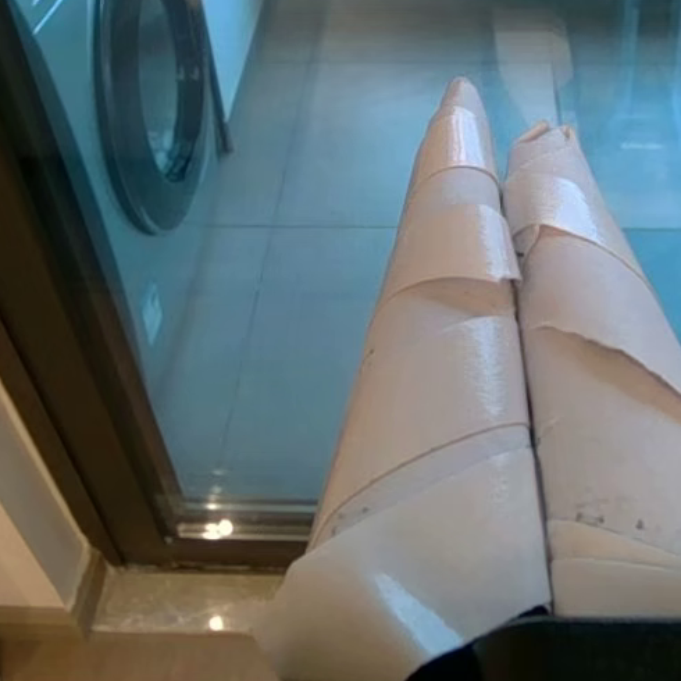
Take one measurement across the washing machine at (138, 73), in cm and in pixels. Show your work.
Physical span ~ 15.0 cm
Edges: (50, 103), (207, 51)
Span in the image = sqrt((207 - 50)**2 + (103 - 51)**2) = 165 px
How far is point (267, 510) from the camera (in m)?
1.258
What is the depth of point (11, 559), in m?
1.021
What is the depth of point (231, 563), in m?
1.279
